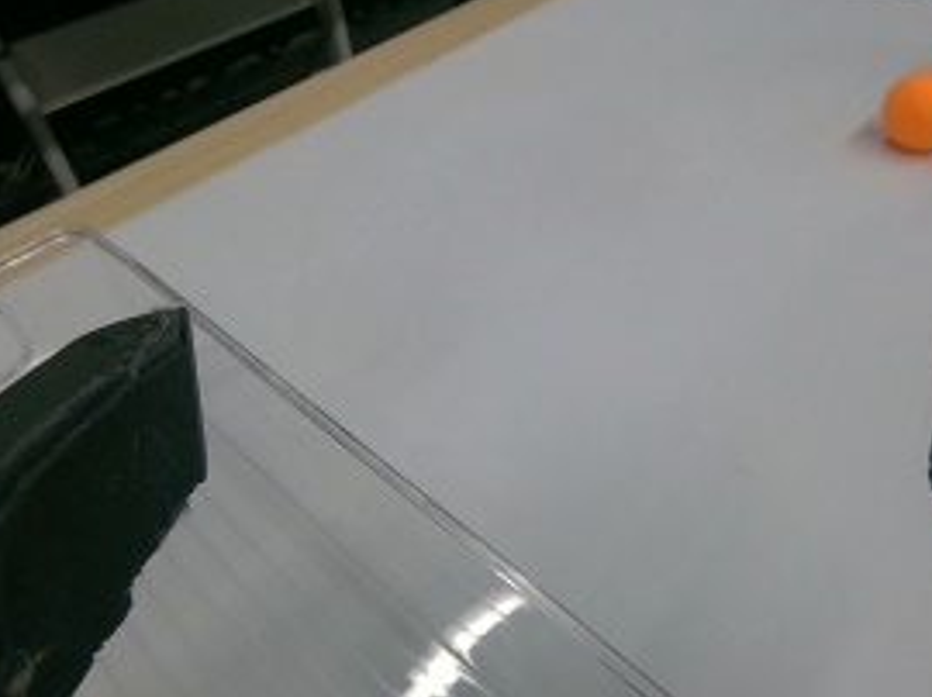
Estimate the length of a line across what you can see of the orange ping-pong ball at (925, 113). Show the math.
Real size ≈ 4.1 cm
Edges: (925, 70), (925, 150)
Size in the image = 150 - 70 = 80 px
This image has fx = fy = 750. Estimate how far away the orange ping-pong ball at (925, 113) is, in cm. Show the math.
Depth = focal length * real size / size in the image = 750 * 4.1 / 80 = 38.4 cm
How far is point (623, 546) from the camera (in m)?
0.244
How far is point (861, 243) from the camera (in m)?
0.352
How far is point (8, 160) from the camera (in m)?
1.532
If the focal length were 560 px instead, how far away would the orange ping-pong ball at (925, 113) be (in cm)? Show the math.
Depth = focal length * real size / size in the image = 560 * 4.1 / 80 = 28.7 cm
